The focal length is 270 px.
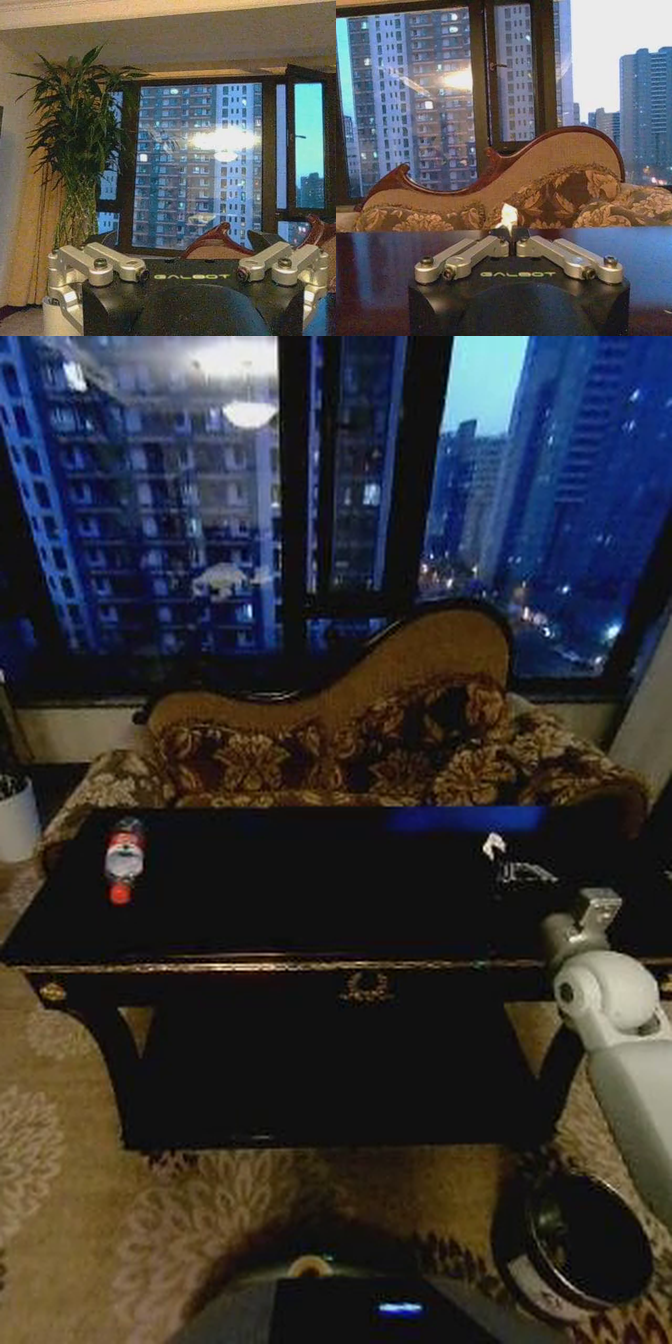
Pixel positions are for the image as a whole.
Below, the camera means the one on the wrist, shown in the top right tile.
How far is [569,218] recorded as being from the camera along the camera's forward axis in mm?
1320

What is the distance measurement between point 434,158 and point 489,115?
0.633m

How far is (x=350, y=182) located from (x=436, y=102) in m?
1.098

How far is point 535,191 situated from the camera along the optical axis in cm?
138.5

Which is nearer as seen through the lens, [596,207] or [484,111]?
[596,207]

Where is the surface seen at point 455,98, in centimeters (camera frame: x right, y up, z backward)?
(-42.4, 61.7, -240.9)

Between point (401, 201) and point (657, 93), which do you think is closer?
point (401, 201)

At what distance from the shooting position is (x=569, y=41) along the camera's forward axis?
7.578ft

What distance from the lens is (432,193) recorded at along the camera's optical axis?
5.436 feet

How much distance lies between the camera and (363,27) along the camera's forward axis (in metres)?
2.359

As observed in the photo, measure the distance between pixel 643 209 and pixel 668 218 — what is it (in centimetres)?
16.0

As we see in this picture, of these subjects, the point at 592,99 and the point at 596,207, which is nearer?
the point at 596,207

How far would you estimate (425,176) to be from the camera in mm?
2483

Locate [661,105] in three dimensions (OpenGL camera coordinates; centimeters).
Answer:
(133.5, 53.2, -234.7)

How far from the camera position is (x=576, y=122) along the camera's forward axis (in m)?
2.361

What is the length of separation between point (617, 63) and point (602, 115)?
44.4cm

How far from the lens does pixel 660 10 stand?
7.484 feet
